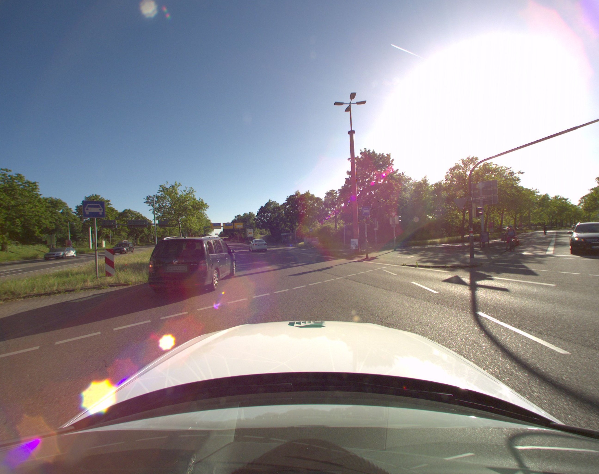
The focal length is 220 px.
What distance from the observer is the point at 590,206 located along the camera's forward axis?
228 ft

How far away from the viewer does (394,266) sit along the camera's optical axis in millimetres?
10579

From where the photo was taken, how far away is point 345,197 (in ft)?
109

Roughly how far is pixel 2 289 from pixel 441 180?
136ft

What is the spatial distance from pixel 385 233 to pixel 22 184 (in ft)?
190

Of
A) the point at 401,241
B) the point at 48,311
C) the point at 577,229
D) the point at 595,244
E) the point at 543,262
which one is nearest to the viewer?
the point at 48,311

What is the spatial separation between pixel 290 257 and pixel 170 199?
3265 cm

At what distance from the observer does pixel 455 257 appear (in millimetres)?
12797

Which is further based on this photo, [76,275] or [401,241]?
[401,241]

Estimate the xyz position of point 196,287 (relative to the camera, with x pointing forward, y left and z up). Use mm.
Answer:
(5576, 2665, -1267)

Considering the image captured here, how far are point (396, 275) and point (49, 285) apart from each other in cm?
1157

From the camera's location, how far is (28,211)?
32.5 metres

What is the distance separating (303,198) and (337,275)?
39656 millimetres

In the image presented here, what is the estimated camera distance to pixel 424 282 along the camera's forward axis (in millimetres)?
6981

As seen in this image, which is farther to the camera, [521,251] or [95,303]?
[521,251]

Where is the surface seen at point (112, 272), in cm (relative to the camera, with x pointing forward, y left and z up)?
(822, 699, -134)

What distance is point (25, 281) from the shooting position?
7.58 m

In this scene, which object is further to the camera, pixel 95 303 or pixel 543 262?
pixel 543 262

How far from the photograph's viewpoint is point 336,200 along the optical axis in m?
37.7

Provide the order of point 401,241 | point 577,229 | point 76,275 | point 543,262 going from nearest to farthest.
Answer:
point 76,275 → point 543,262 → point 577,229 → point 401,241

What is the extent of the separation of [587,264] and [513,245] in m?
7.07

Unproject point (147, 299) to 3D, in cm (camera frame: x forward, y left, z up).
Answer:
(587, 410, -164)

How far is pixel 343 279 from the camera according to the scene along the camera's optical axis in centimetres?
780
